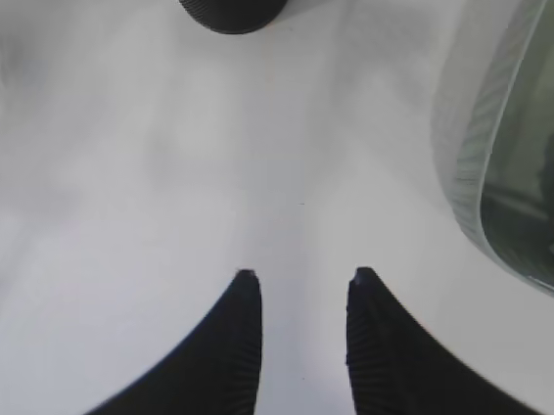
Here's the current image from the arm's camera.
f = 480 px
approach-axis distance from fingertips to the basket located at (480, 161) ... 109 mm
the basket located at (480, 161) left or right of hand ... Right
